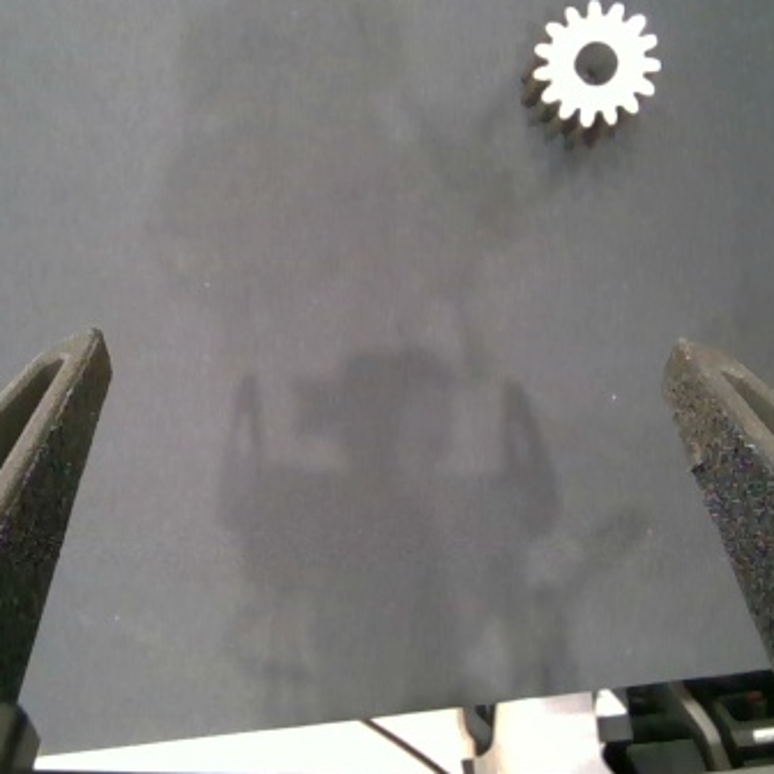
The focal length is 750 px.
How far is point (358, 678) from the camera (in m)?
0.30
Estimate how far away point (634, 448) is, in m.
0.29
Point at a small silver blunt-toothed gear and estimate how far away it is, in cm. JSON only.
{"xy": [593, 67], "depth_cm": 26.9}
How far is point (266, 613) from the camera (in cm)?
30.2
